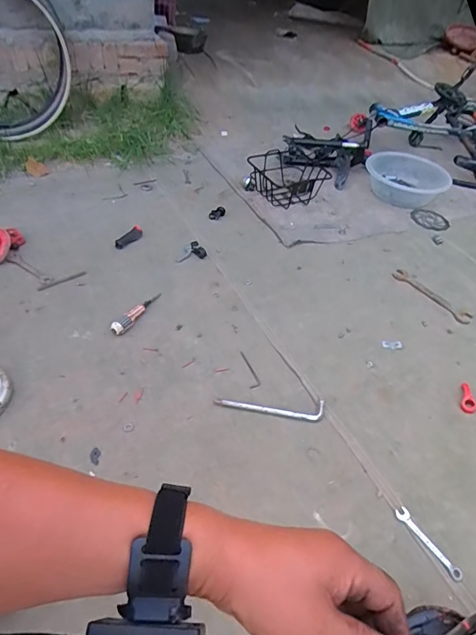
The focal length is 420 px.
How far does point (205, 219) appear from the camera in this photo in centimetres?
139.5

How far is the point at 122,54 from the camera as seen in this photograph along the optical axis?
159.7 centimetres

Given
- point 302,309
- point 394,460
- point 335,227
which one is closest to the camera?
point 394,460

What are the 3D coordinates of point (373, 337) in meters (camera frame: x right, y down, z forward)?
(0.364, 0.052, 1.126)

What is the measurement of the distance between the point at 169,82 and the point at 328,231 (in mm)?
898

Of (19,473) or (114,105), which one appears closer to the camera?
(19,473)

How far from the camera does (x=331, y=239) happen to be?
140.6 centimetres

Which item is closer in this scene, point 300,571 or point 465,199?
point 300,571

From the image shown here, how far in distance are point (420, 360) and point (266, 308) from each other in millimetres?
422

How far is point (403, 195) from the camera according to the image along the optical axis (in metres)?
1.555

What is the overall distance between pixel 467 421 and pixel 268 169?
1.053 metres

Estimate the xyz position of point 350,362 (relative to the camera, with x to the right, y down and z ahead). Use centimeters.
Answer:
(28.3, 11.3, 105.8)

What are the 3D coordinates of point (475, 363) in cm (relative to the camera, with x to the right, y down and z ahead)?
(61.9, 12.0, 109.1)

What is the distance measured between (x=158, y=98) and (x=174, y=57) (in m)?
0.168

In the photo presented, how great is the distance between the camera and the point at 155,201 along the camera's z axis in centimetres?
143.5

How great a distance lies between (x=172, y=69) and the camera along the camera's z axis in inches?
65.99

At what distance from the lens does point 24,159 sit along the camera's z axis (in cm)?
154.6

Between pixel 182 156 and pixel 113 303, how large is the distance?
2.581ft

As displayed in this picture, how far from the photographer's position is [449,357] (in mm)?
1097

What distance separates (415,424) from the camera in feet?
3.113

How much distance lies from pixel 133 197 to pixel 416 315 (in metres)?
0.987

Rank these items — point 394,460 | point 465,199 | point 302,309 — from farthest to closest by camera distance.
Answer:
point 465,199
point 302,309
point 394,460
